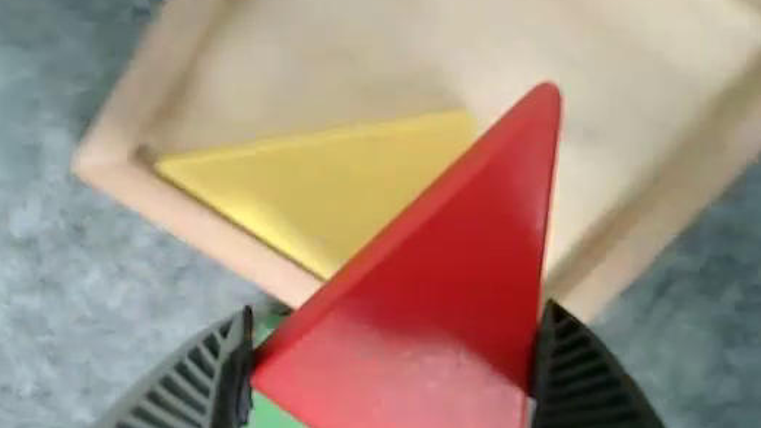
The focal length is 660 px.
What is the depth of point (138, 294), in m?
0.170
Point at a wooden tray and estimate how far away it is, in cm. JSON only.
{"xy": [327, 5], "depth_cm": 13.9}
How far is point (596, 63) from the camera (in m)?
0.144
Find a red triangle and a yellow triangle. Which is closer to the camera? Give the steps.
Red triangle: at (402, 362), depth ≈ 11.9 cm
Yellow triangle: at (314, 195), depth ≈ 15.0 cm
Compare the depths: 11.9 < 15.0
Answer: red triangle
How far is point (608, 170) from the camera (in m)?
0.155
